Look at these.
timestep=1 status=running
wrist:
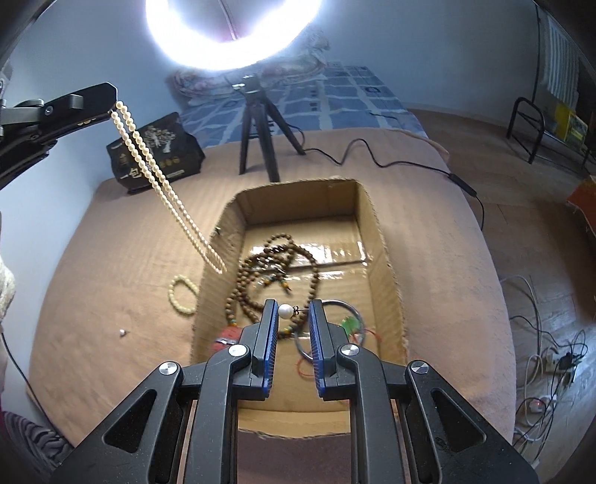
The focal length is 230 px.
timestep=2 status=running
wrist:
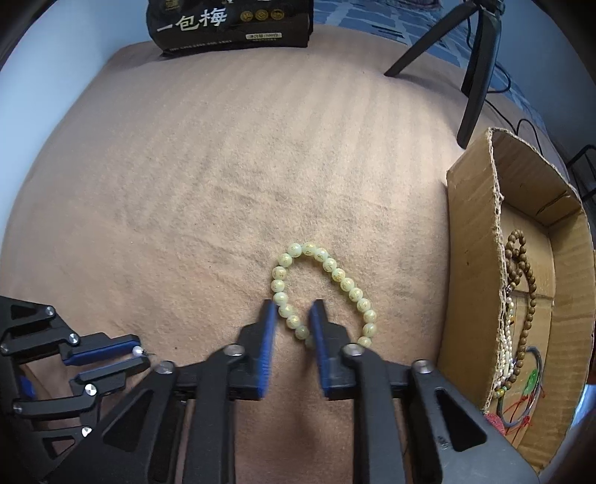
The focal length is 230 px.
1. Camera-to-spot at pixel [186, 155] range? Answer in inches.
6.2 inches
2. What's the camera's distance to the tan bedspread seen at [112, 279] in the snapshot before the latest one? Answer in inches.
12.8 inches
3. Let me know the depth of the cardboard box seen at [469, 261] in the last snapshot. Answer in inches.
3.7 inches
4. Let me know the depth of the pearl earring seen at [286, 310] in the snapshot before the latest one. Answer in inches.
5.5 inches
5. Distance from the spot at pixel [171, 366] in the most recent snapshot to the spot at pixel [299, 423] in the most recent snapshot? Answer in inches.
3.3 inches
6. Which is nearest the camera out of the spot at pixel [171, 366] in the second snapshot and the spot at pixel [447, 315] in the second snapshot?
the spot at pixel [171, 366] in the second snapshot
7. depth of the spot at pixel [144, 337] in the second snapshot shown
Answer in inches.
4.6 inches
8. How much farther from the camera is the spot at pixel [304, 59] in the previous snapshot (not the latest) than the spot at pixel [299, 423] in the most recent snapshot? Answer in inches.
25.9 inches
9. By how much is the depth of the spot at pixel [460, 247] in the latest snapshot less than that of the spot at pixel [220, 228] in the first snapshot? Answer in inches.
5.9 inches
